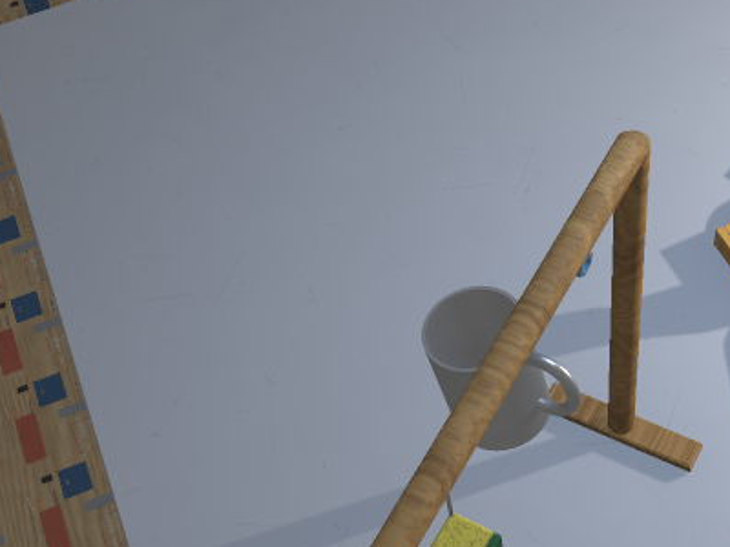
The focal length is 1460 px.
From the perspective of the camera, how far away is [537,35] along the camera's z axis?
5.771ft

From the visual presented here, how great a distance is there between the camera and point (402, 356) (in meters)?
1.523

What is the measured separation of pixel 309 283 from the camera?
5.218 feet

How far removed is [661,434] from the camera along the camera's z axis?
142.1 cm

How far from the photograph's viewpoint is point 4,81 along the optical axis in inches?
71.68

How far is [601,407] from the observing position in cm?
144.7

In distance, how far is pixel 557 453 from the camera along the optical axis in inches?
56.59
